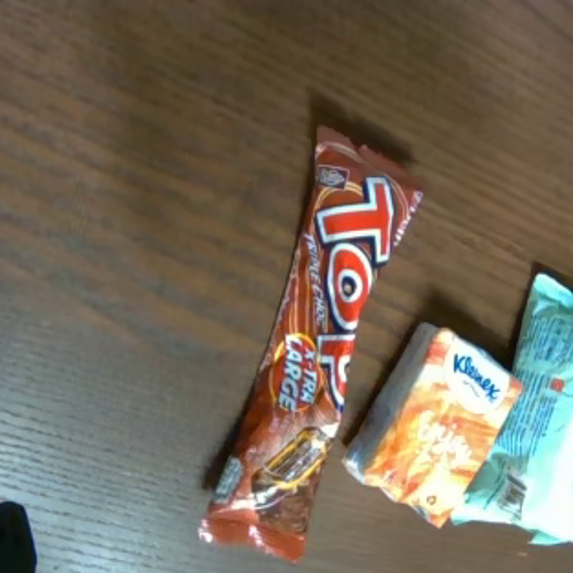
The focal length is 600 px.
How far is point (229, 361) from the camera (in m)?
0.252
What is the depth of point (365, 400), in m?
0.272
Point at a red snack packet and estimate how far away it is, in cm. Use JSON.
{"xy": [365, 200], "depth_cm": 22.6}
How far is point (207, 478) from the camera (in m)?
0.256
